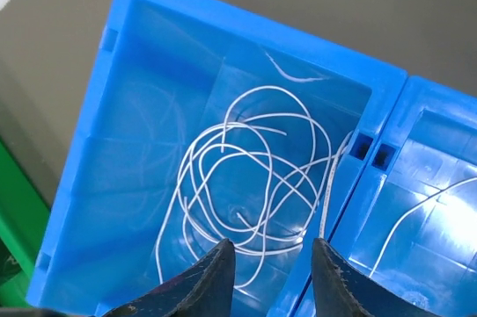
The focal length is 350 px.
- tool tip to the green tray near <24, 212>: 276 mm
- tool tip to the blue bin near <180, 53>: 146 mm
